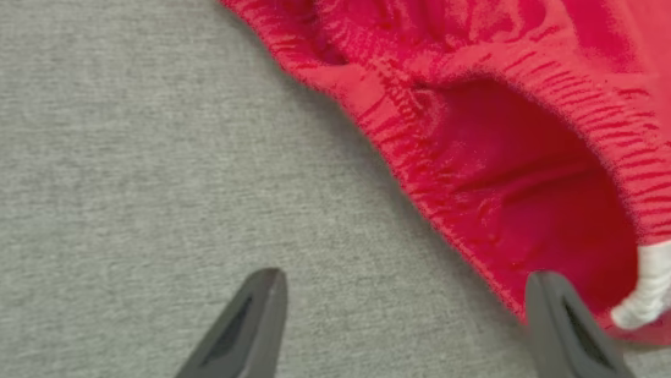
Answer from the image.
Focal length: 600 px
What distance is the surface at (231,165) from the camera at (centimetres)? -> 16.5 cm.
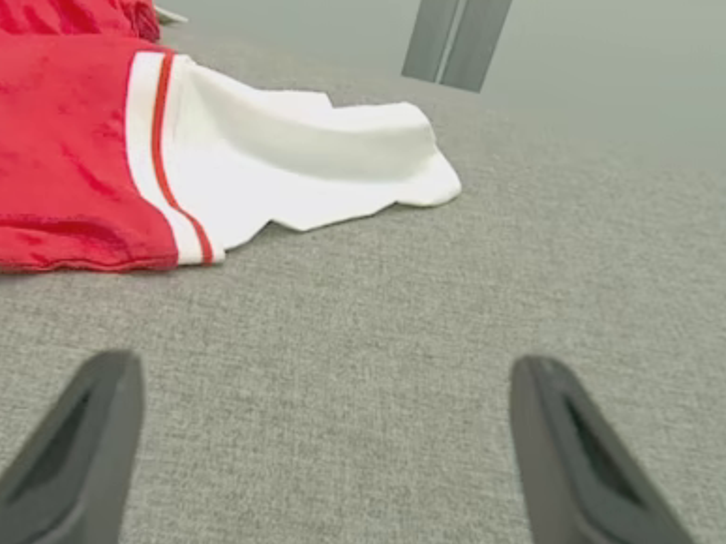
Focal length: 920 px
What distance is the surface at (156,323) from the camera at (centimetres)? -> 25.8 cm.
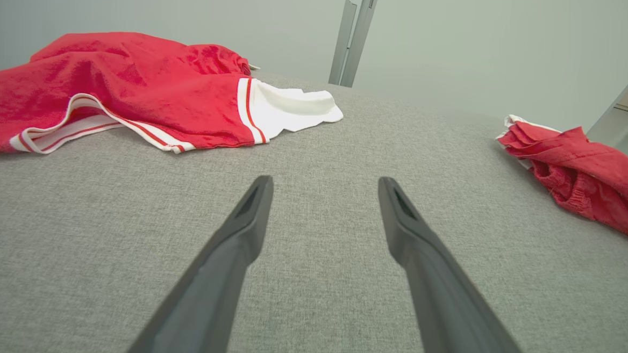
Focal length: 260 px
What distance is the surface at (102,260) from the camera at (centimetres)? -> 16.2 cm.
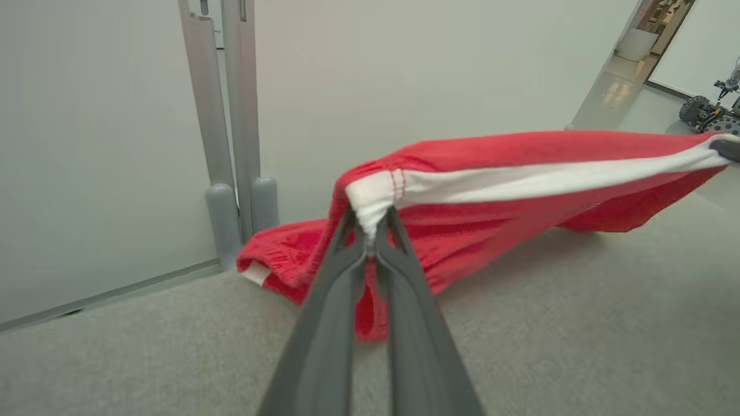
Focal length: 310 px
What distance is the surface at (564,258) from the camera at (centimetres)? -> 28.0 cm.
